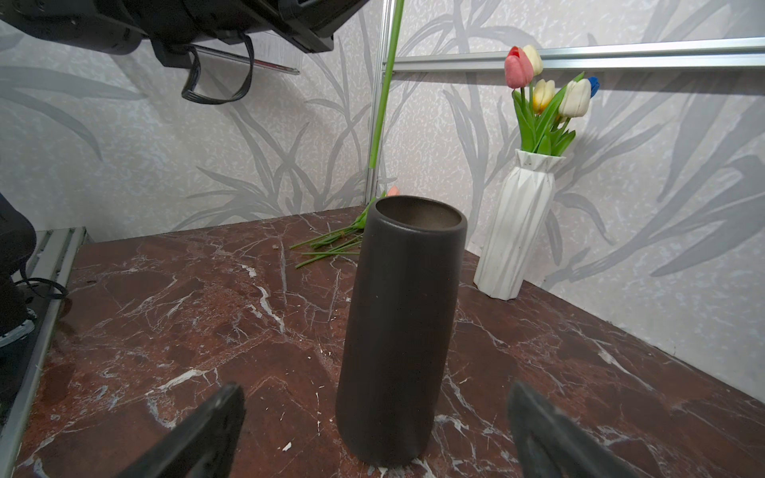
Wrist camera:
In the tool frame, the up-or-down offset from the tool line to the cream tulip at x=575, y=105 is 8cm up.
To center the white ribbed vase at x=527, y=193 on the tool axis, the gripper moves 25cm right and 4cm down.
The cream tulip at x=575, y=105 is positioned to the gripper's right.
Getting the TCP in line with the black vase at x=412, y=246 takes 3cm right and 1cm up.
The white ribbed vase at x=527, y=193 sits 43cm from the gripper's fingertips.
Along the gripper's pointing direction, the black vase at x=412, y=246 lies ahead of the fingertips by 9cm.
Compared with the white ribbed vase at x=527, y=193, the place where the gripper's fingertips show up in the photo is lower.
